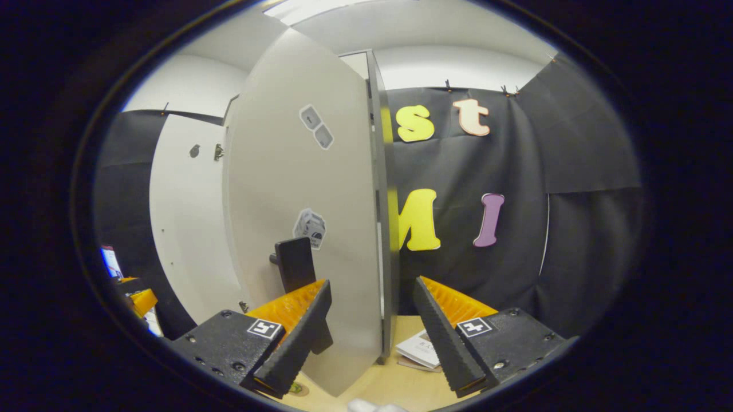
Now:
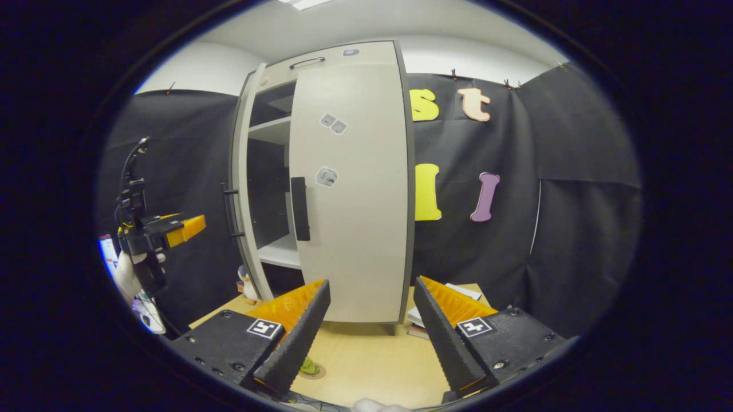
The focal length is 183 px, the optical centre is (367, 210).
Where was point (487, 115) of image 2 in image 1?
[486, 129]
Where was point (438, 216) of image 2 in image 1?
[437, 245]
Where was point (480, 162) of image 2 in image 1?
[482, 182]
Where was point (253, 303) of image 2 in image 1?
hidden
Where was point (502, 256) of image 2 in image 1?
[509, 280]
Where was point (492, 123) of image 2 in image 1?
[492, 137]
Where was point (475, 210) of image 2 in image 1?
[478, 235]
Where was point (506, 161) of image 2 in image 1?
[510, 178]
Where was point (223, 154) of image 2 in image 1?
hidden
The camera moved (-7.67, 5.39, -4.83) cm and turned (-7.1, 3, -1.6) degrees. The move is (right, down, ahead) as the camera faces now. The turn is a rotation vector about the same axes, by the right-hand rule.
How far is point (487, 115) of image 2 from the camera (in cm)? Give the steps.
Same point in image 1: (486, 129)
Lens distortion: too large to triangulate
Depth: about 70.7 cm
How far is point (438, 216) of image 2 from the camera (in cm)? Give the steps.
Same point in image 1: (437, 245)
Lens distortion: too large to triangulate
Depth: about 87.5 cm
